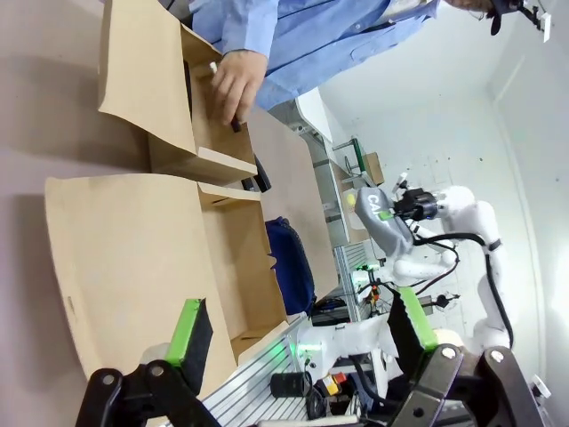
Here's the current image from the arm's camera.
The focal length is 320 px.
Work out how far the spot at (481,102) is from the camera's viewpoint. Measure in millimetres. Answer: Approx. 2896mm.
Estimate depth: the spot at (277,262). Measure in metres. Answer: Approx. 0.694m.
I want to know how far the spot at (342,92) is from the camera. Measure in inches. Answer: Approx. 111.3in.
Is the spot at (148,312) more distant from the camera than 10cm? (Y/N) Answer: Y.
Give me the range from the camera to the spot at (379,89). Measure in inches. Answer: Approx. 110.7in.
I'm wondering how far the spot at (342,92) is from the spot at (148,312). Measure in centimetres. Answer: Approx. 292.0cm.
